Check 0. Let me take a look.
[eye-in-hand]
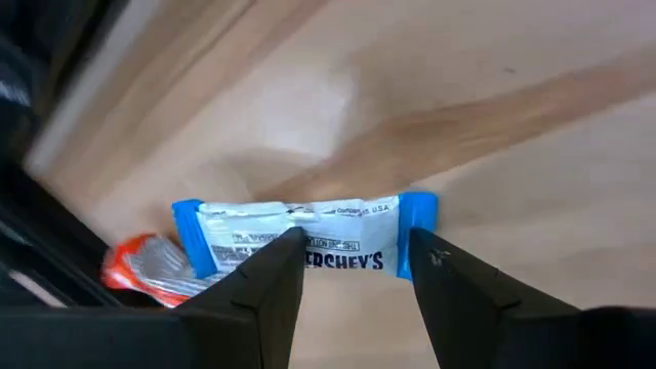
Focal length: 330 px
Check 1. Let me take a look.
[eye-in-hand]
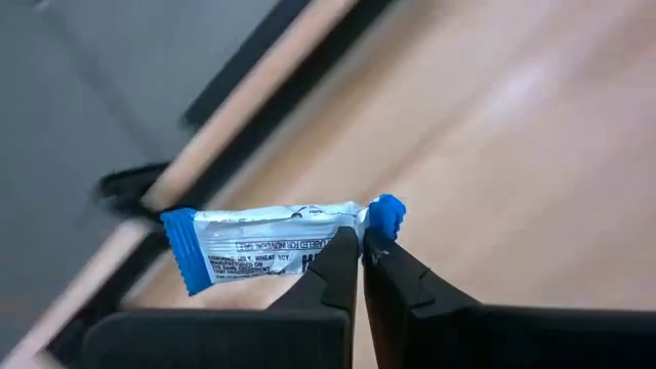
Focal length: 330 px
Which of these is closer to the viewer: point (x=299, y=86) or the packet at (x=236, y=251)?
The packet at (x=236, y=251) is in front.
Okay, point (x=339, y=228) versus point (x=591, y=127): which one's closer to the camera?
Going with point (x=339, y=228).
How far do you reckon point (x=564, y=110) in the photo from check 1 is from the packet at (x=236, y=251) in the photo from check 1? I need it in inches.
It's about 9.8 inches.
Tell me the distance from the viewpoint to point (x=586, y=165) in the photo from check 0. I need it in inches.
About 3.3 inches.
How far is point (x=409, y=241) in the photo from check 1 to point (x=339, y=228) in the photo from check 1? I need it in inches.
~6.9 inches
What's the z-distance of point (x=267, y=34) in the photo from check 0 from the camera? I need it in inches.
Point (x=267, y=34) in the photo from check 0 sits about 3.5 inches away.
